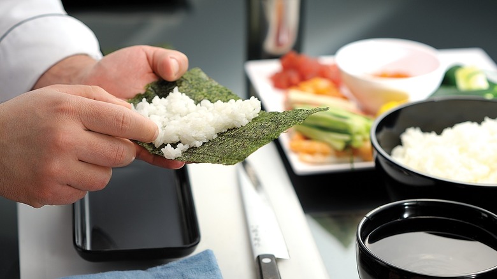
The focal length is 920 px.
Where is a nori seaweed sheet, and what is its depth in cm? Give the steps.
Position in the image: (230, 138)
Edges: (129, 100), (324, 109)
Size in pixels = √((324 − 129)² + (109 − 100)²) = 195 px
Actual size ≈ 18.3 cm
Depth = focal length × actual size ÷ size in pixels = 920 × 18.3 ÷ 195 = 86.3 cm
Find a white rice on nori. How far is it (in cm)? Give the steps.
Position in the image: (194, 119)
Edges: (137, 111), (260, 110)
Size in pixels = √((260 − 137)² + (111 − 110)²) = 123 px
Actual size ≈ 11.8 cm
Depth = focal length × actual size ÷ size in pixels = 920 × 11.8 ÷ 123 = 88.3 cm
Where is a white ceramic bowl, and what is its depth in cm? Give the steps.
Position in the image: (388, 61)
Edges: (340, 70), (443, 71)
Size in pixels = √((443 − 340)² + (71 − 70)²) = 103 px
Actual size ≈ 14.1 cm
Depth = focal length × actual size ÷ size in pixels = 920 × 14.1 ÷ 103 = 125.9 cm
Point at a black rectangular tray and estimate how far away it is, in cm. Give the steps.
Position in the image: (137, 216)
Edges: (74, 232), (192, 203)
Size in pixels = √((192 − 74)² + (232 − 203)²) = 122 px
Actual size ≈ 13.0 cm
Depth = focal length × actual size ÷ size in pixels = 920 × 13.0 ÷ 122 = 98.0 cm
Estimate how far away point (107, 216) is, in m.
0.979
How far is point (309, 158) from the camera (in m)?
1.095
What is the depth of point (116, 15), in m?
1.637
